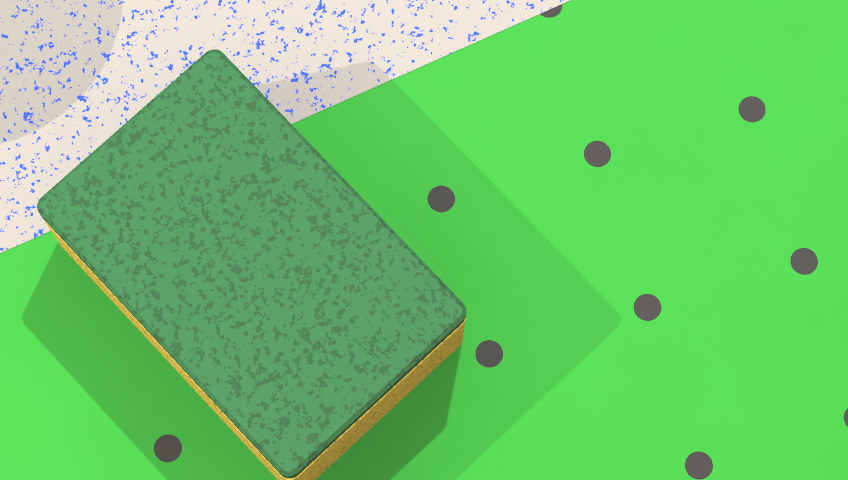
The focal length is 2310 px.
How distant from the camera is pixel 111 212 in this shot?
552 millimetres

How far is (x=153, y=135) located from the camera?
55.6 cm

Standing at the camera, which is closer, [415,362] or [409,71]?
[415,362]

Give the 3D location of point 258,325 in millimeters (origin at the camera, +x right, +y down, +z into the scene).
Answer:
(-39, 20, 546)

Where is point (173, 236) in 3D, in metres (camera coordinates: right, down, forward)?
(-0.060, -0.001, 0.551)

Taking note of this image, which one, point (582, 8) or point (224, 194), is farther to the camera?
point (582, 8)

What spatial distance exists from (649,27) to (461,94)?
0.172 ft

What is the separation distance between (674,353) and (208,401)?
11.8 centimetres

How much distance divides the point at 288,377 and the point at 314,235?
35mm

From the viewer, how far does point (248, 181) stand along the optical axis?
554 millimetres

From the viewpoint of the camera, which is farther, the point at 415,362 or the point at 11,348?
the point at 11,348

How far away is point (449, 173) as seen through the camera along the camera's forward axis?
59.4 centimetres

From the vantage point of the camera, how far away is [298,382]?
0.54m

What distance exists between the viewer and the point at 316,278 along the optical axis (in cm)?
54.9

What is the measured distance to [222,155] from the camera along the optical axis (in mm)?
555

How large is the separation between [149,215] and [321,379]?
2.25 inches

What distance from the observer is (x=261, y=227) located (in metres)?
0.55

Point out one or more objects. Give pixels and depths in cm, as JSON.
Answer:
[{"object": "sponge", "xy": [255, 269], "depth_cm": 54.9}]
